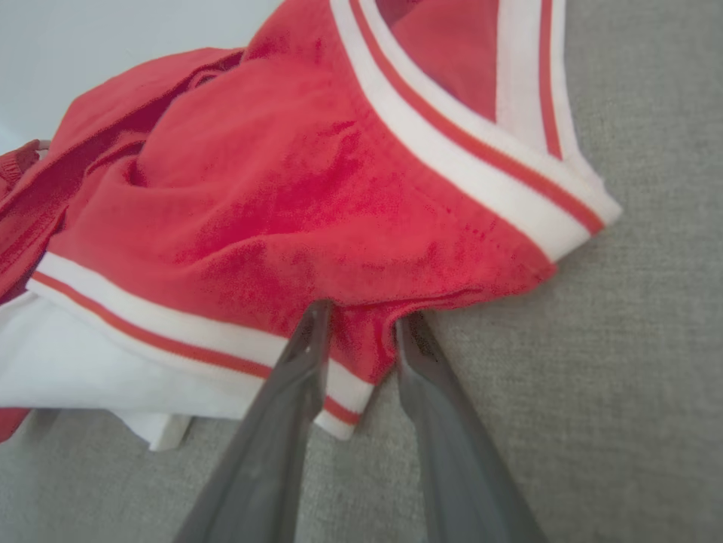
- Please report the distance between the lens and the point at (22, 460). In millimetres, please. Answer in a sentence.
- Seen from the camera, the point at (22, 460) lies at a depth of 189 millimeters.
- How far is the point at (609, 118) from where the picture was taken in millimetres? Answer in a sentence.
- In this image, the depth of the point at (609, 118) is roughly 116 millimeters.
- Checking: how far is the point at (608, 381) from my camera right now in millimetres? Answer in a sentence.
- From where the picture was taken, the point at (608, 381) is about 79 millimeters away.
